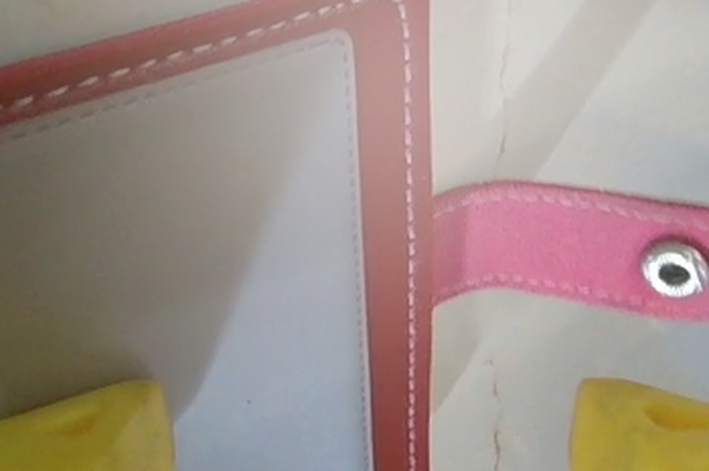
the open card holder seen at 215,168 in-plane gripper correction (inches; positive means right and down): -0.7, -1.1
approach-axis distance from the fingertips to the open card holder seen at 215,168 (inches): 0.3
